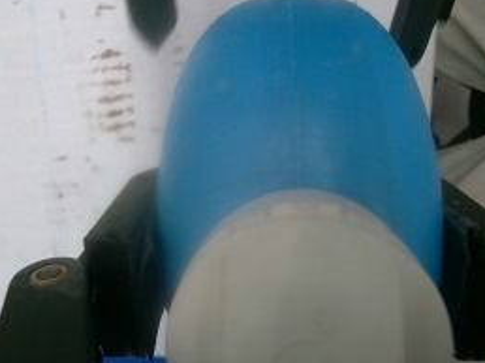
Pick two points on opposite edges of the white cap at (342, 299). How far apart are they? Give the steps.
Physical size ~ 4.2 cm
Edges: (173, 299), (440, 299)
Size in pixels = 440 - 173 = 267 px
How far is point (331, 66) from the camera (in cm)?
7.9
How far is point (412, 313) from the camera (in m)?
0.06
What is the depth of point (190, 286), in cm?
6.4
